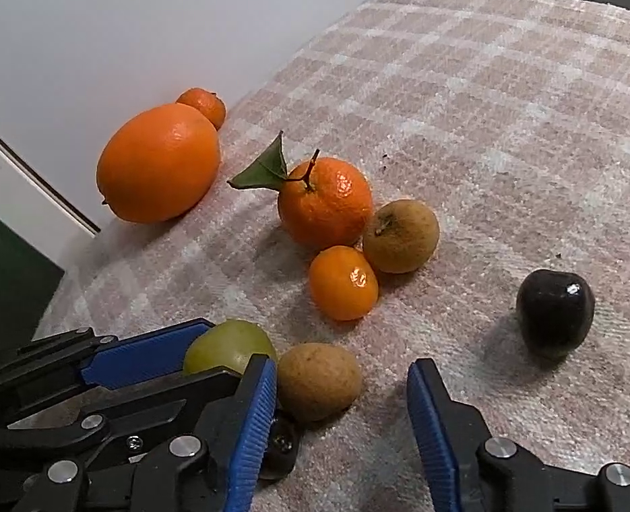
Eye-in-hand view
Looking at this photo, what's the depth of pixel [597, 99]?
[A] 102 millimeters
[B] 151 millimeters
[B] 151 millimeters
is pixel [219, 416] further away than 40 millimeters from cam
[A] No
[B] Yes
[B] Yes
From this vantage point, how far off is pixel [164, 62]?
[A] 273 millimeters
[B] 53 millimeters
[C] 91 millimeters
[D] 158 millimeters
[A] 273 millimeters
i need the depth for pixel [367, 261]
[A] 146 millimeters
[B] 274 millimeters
[A] 146 millimeters
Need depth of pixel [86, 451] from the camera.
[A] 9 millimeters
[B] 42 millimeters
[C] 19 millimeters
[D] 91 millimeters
[D] 91 millimeters
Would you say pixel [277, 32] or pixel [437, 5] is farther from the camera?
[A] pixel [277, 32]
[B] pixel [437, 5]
[A] pixel [277, 32]
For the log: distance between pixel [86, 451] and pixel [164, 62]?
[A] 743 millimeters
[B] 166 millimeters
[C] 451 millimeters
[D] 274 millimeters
[D] 274 millimeters
